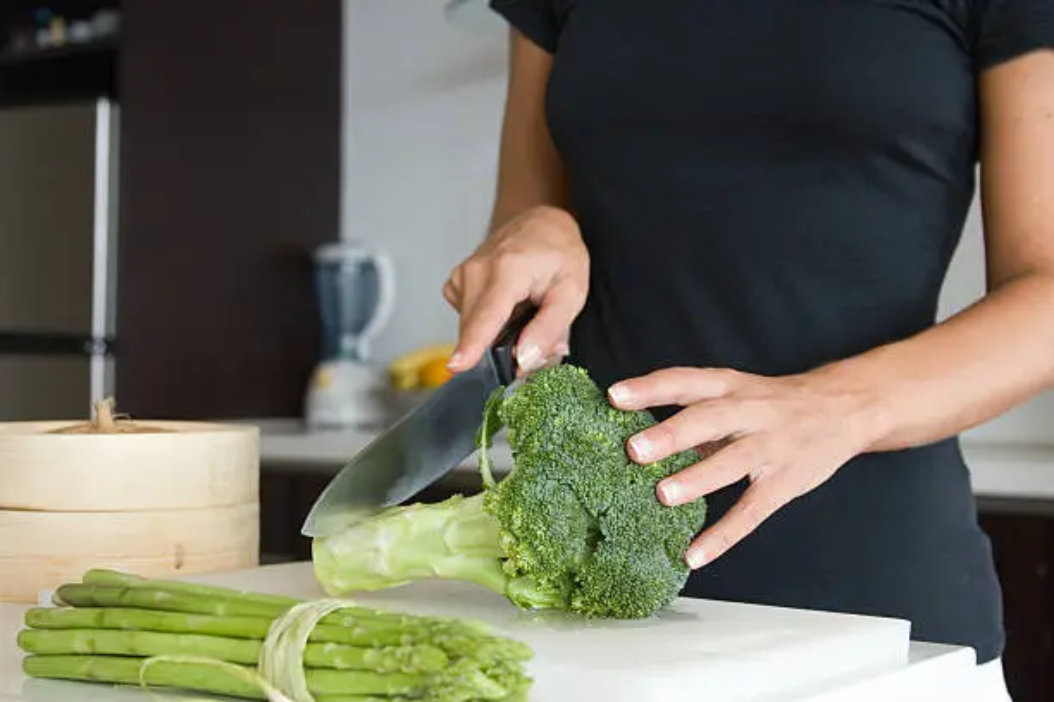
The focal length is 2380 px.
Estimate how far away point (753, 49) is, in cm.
138.3
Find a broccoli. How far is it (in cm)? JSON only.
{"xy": [539, 513], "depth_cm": 108.6}
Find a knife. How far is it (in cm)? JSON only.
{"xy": [419, 441], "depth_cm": 122.4}
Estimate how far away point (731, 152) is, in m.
1.398
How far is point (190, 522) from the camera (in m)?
1.242
